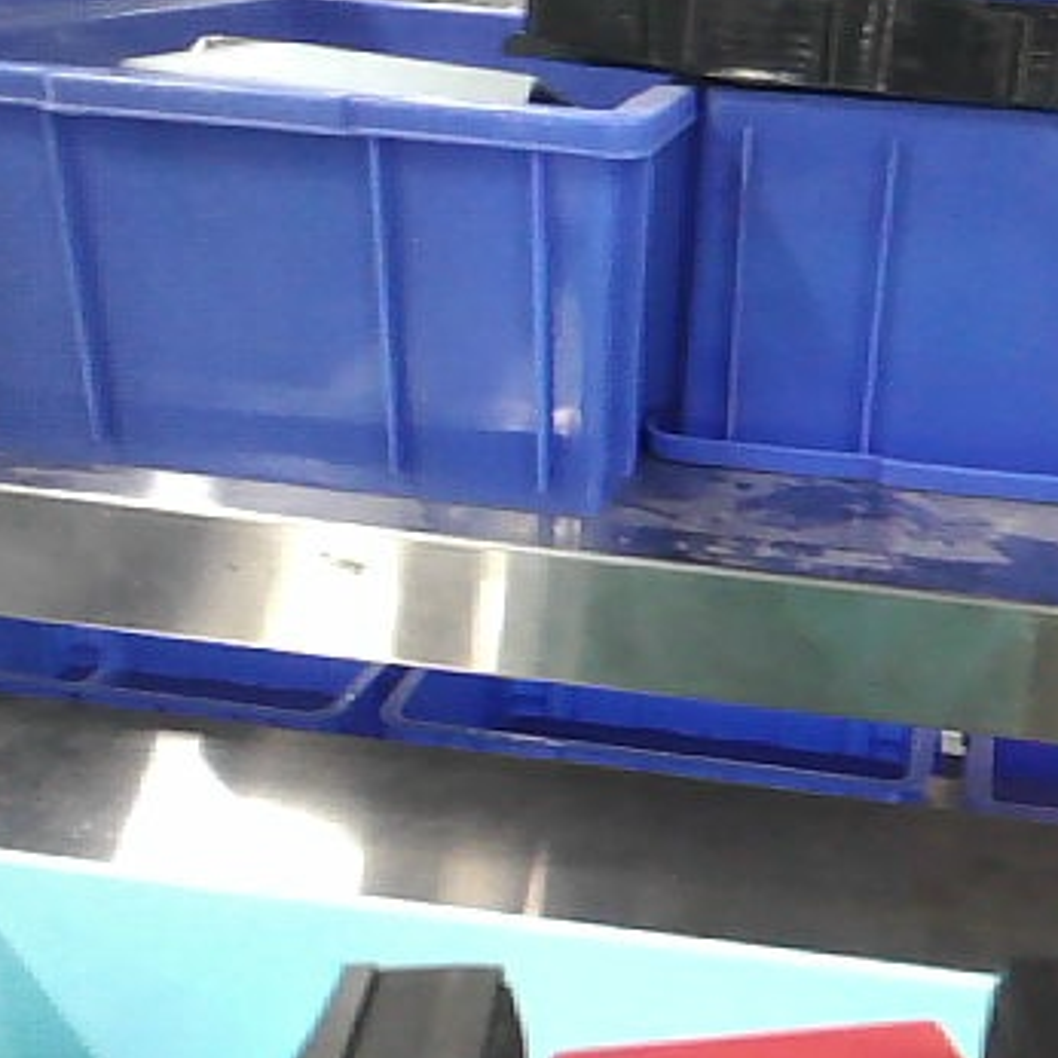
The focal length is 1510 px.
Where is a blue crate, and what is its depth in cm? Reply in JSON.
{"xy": [1056, 307], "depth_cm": 70.6}
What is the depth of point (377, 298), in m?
0.632
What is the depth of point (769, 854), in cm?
59.1
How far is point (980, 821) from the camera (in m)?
0.623
